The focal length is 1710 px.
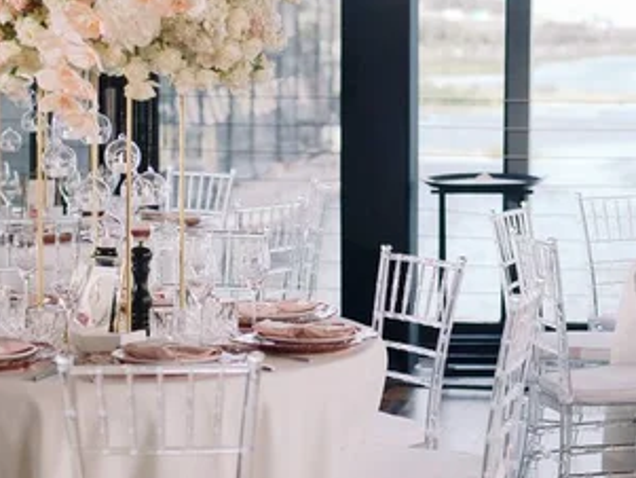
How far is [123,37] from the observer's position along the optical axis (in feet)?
12.4

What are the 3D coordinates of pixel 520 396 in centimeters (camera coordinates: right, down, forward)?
(52, 40, 435)

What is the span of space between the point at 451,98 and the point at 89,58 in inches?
297

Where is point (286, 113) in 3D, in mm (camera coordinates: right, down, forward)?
(-164, -652, 8899)

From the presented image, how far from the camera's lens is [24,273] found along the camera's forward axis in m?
4.43

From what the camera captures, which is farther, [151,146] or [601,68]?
[601,68]

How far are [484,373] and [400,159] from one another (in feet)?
3.52

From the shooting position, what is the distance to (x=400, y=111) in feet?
25.5

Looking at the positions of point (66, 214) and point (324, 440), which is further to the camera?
point (66, 214)

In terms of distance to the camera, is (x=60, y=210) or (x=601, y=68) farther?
(x=601, y=68)

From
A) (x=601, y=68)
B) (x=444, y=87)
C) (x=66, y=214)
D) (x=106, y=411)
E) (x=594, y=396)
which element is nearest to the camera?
(x=106, y=411)

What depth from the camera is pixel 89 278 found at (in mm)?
4170

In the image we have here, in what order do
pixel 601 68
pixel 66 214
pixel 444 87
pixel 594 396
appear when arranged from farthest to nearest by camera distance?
pixel 601 68, pixel 444 87, pixel 66 214, pixel 594 396

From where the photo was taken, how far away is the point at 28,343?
4.05 m

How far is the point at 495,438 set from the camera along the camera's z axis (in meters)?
4.10

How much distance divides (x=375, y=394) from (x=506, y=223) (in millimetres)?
1644

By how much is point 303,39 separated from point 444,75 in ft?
12.0

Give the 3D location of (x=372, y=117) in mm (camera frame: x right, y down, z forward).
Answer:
(250, -555, 7815)

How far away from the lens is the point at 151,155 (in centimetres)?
809

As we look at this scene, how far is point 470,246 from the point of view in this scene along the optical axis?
49.6ft

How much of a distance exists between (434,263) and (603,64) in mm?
10047

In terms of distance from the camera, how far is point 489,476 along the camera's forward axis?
13.5 feet

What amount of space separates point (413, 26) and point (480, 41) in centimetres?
542
